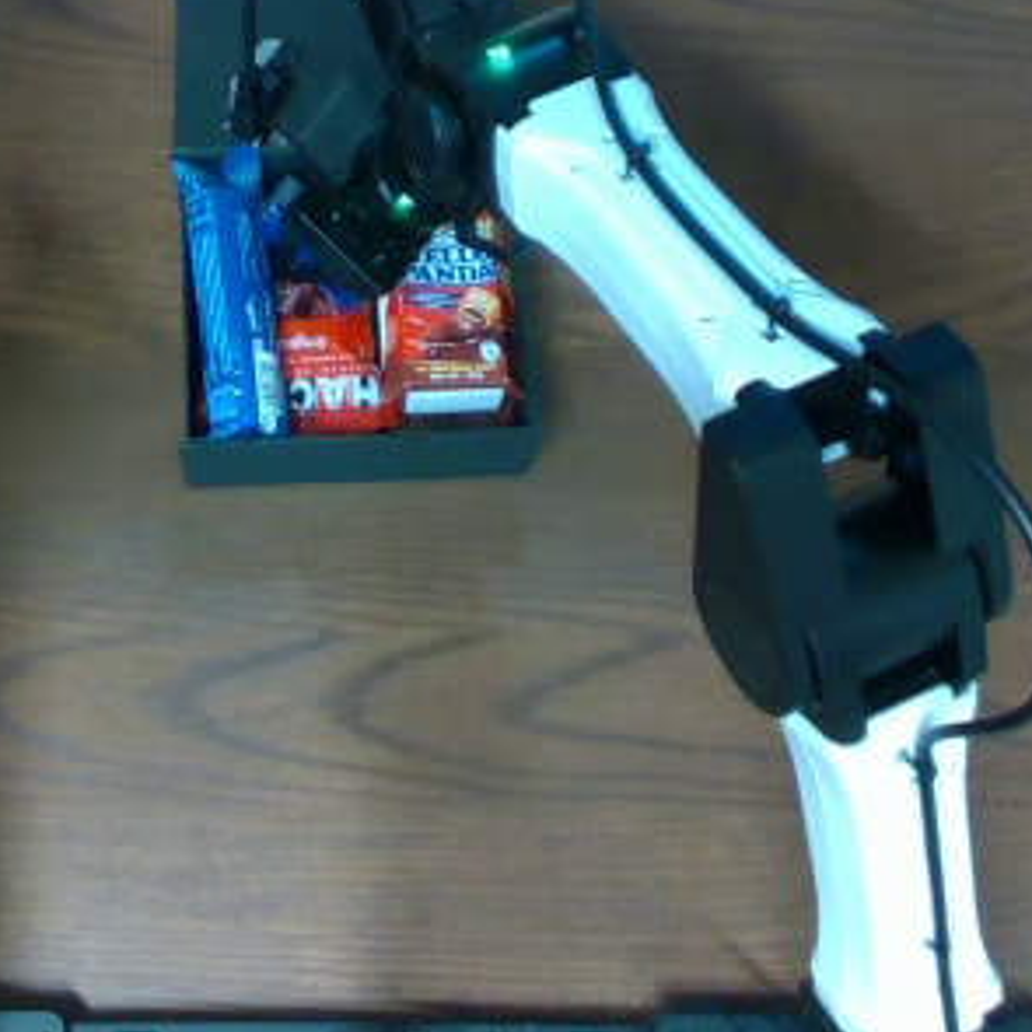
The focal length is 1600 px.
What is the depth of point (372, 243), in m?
0.816
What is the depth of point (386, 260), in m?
0.819
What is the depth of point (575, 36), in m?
0.660
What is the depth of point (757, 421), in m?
0.519
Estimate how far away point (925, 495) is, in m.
0.563
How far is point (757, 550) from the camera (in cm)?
52.4
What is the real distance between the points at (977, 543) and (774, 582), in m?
0.078
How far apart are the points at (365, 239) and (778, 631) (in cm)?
35.0
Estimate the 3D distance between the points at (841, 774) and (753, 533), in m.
0.117
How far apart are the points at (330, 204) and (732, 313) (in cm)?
29.8
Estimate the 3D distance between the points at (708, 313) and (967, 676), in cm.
16.0
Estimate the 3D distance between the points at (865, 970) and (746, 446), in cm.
26.6
